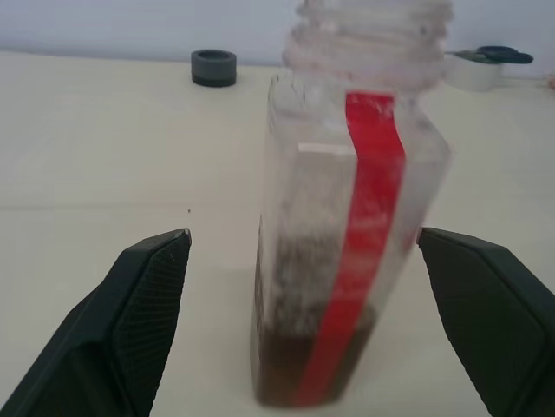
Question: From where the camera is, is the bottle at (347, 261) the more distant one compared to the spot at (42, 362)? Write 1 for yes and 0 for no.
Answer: 1

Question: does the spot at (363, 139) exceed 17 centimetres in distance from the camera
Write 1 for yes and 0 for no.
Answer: 0

